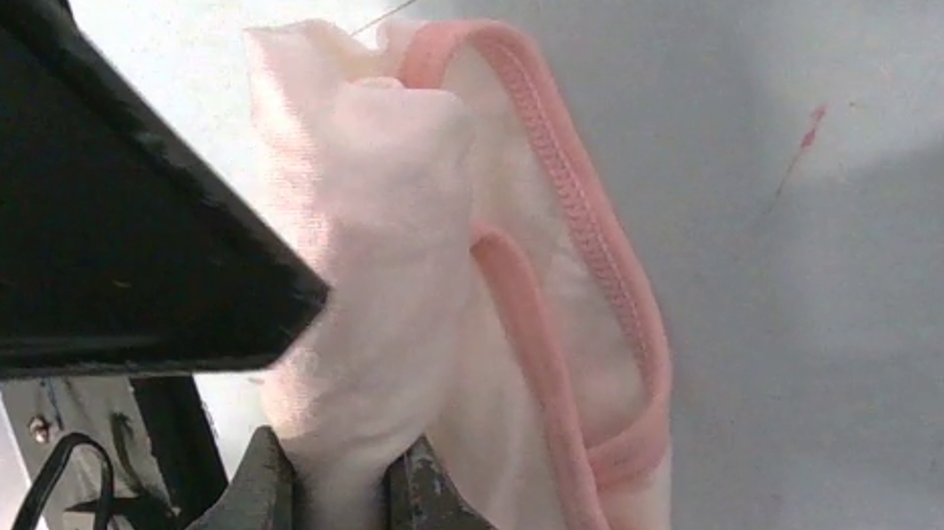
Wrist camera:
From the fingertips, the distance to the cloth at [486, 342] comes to 2.9 cm.
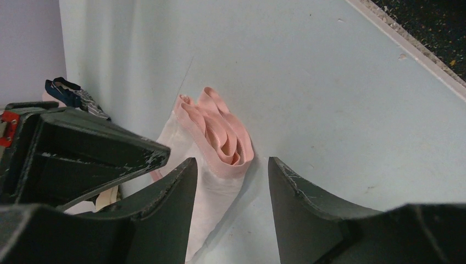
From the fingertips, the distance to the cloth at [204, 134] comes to 2.7 cm.
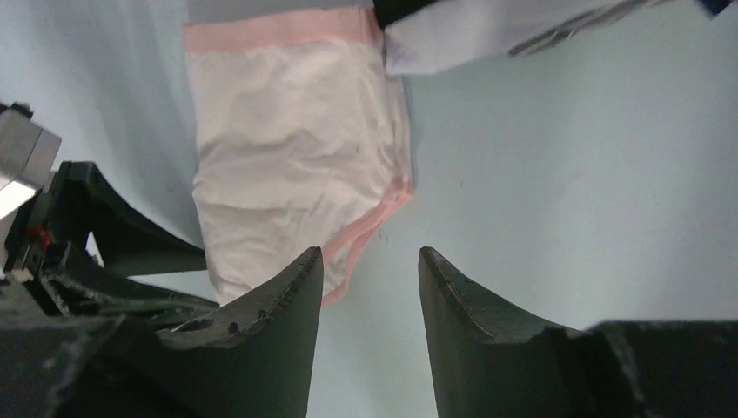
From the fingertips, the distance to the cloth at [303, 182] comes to 12.0 cm.
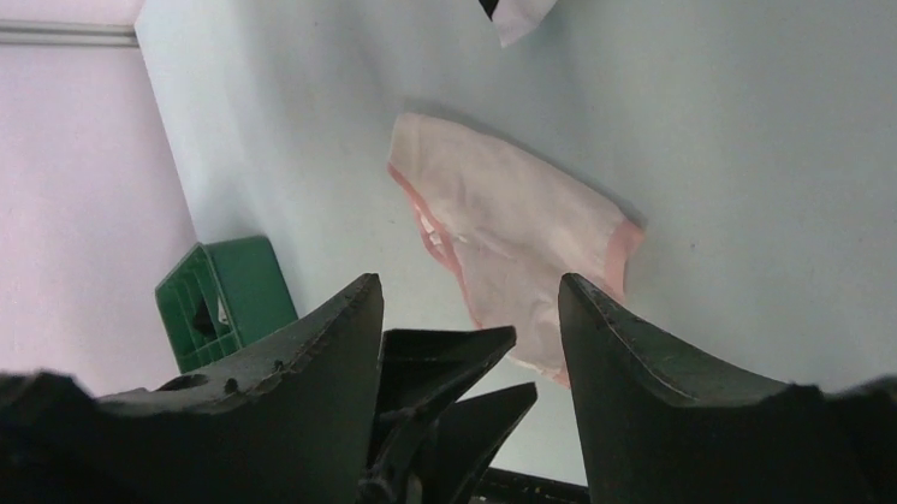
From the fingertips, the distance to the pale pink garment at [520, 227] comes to 24.2 cm.
